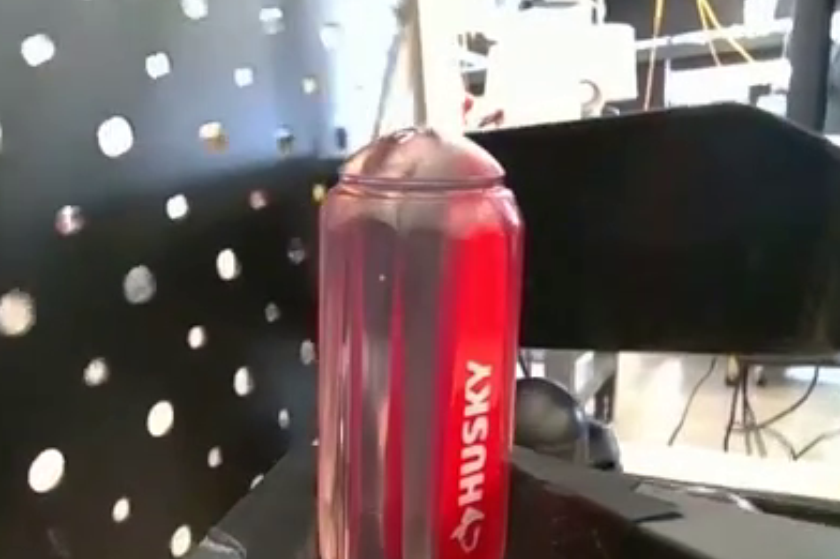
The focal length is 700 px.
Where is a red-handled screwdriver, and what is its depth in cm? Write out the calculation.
Location: (408, 429)
Edge pixels: (318, 432), (511, 433)
Size in the image = sqrt((511 - 318)^2 + (433 - 432)^2) = 193 px
Physical size ≈ 2.2 cm
Depth = focal length * physical size / size in the image = 700 * 2.2 / 193 = 8.0 cm
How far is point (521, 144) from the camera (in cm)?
16.1
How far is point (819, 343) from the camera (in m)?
0.144
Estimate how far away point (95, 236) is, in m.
0.108
